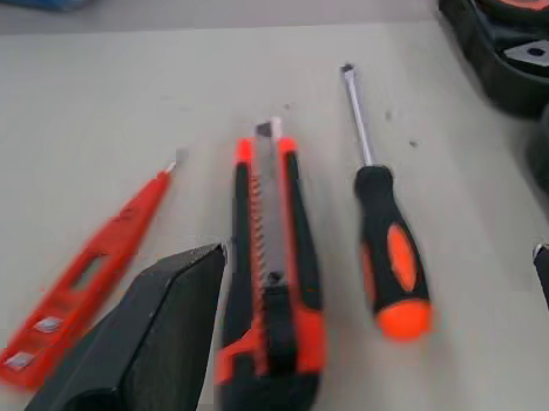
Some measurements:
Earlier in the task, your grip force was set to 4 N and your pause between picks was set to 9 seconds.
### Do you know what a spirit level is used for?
Checking if a surface is level

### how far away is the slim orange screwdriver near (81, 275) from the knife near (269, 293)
8 cm

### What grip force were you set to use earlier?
My grip force was set to 4 N.

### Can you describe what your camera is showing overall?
A few hand tools in red, orange and black lie on a pale, plain surface. Black gripper parts show at the lower left and right edge, and a dark object is partly visible in the upper right corner.

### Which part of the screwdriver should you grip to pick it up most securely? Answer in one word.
Handle

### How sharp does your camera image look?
Rather soft and slightly blurry

